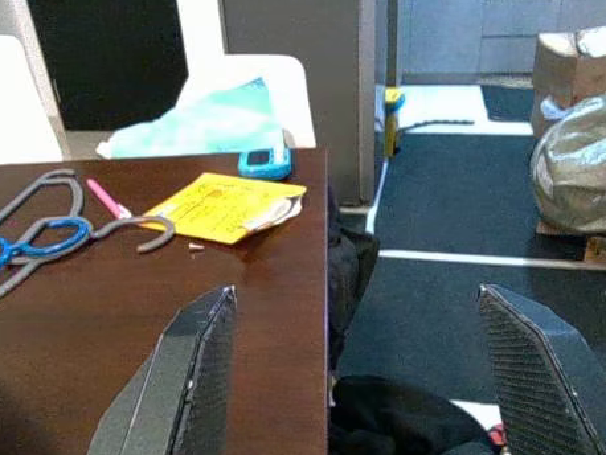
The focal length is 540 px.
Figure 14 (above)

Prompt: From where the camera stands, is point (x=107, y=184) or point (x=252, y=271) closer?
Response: point (x=252, y=271)

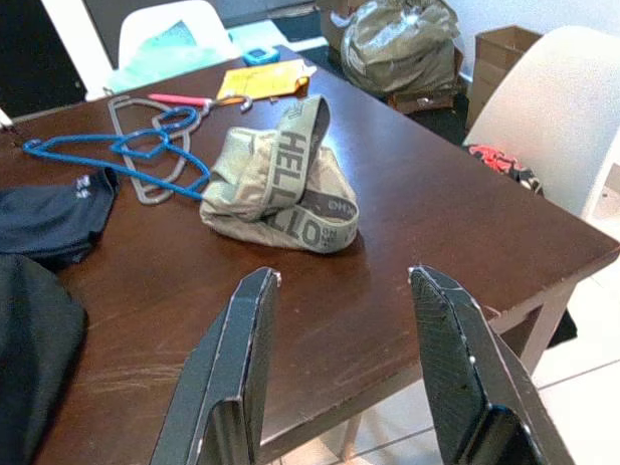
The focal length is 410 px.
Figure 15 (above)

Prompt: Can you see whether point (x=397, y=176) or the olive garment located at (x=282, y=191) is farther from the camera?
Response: point (x=397, y=176)

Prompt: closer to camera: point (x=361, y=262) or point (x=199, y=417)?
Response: point (x=199, y=417)

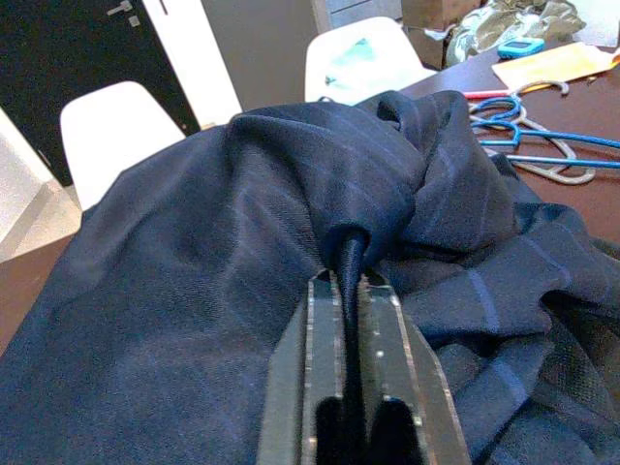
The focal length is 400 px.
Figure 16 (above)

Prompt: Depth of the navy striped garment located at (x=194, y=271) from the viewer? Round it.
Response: about 12 centimeters

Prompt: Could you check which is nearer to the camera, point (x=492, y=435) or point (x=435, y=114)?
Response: point (x=492, y=435)

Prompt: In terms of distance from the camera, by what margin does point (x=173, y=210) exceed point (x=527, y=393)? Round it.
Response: about 4 centimeters

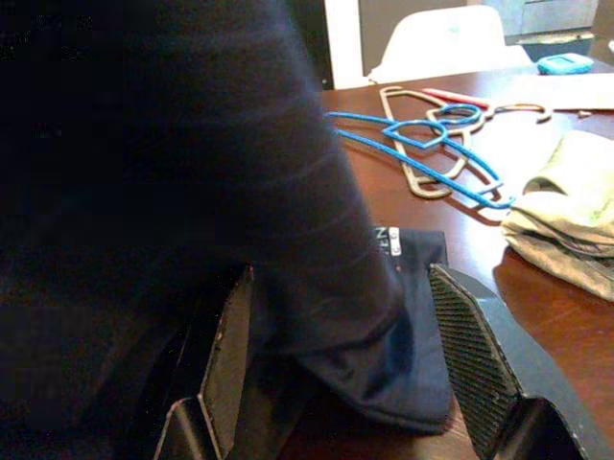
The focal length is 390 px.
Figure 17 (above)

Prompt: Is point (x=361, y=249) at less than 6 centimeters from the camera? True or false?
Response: false

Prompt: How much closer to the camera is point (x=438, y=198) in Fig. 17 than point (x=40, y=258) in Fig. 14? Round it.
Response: 12 centimeters

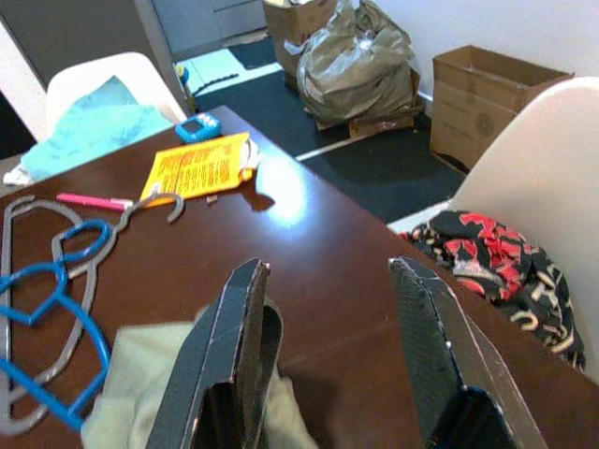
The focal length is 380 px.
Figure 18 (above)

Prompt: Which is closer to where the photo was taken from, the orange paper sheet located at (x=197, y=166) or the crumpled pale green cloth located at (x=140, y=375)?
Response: the crumpled pale green cloth

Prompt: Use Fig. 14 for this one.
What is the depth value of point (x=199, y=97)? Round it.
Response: about 106 centimeters

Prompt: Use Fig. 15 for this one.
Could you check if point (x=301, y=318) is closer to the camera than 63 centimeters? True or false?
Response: true

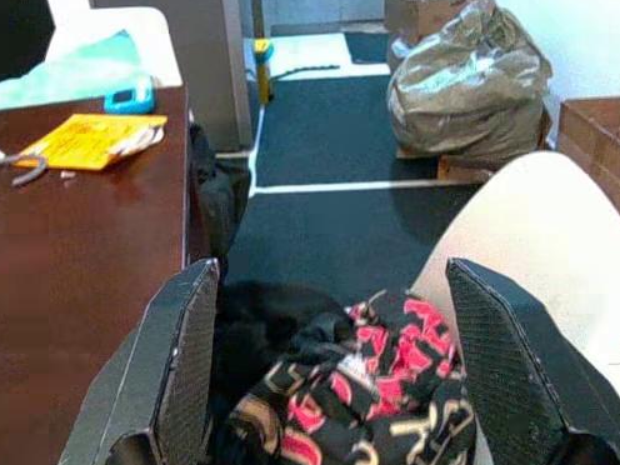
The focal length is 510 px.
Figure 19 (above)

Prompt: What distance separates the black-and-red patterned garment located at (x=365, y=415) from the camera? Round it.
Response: about 44 centimeters

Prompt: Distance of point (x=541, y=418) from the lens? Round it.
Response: about 7 centimeters

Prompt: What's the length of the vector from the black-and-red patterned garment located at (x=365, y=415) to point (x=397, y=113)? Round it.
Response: about 128 centimeters

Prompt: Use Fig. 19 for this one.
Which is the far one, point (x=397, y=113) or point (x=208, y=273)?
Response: point (x=397, y=113)

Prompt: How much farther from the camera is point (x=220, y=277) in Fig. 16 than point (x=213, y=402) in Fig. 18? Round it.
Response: 4 centimeters

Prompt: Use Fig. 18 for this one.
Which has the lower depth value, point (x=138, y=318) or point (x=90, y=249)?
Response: point (x=138, y=318)

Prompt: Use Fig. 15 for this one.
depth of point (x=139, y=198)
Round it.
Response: about 46 centimeters

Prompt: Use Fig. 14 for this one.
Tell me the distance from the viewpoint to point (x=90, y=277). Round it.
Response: about 46 centimeters

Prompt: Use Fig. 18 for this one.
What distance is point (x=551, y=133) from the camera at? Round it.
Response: about 43 centimeters

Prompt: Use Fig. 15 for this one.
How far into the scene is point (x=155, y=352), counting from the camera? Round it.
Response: about 30 centimeters

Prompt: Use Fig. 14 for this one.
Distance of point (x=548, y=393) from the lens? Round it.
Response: about 8 centimeters

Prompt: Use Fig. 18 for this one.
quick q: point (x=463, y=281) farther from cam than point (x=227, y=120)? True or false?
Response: false

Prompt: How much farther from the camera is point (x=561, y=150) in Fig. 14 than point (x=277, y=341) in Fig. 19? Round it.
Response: 85 centimeters

